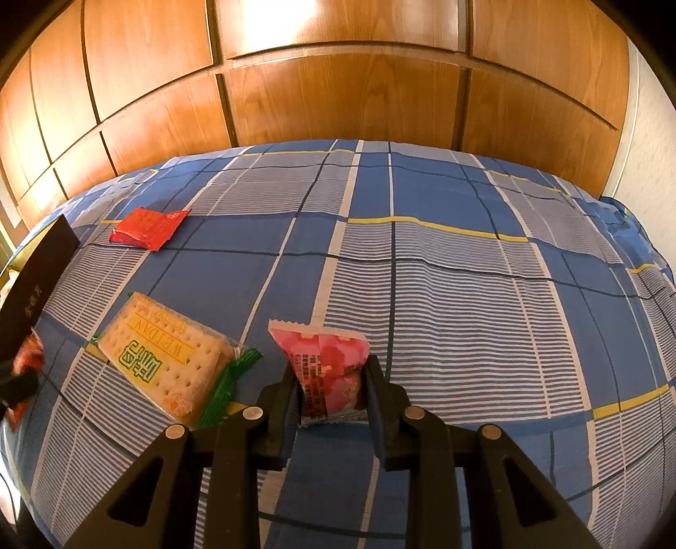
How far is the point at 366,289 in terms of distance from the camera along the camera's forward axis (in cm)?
15.7

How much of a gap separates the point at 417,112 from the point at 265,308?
0.38 meters

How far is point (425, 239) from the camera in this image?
18.5 centimetres

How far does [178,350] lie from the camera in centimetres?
11.3

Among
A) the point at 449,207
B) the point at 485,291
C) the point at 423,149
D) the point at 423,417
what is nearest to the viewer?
the point at 423,417

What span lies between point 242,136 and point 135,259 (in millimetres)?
322

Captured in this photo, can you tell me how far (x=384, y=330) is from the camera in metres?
0.14

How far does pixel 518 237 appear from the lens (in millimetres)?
187

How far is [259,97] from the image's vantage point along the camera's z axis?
1.080 feet

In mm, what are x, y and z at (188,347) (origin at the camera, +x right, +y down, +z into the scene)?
(-72, 27, 114)

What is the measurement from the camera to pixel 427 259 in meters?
0.17

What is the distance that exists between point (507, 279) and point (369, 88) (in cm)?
34.5

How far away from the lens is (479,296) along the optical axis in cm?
14.9

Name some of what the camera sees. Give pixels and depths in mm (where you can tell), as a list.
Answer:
- cracker pack (163, 363): 107 mm
- wooden panelled wall (338, 85): 305 mm
- open black box (36, 283)
- pink flowered snack packet (328, 374): 96 mm
- flat red packet (146, 228): 202 mm

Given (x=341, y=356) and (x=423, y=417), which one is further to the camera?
(x=341, y=356)

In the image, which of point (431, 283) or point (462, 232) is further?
point (462, 232)

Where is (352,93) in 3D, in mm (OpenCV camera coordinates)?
(30, -311, 315)

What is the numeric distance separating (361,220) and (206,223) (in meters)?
0.14
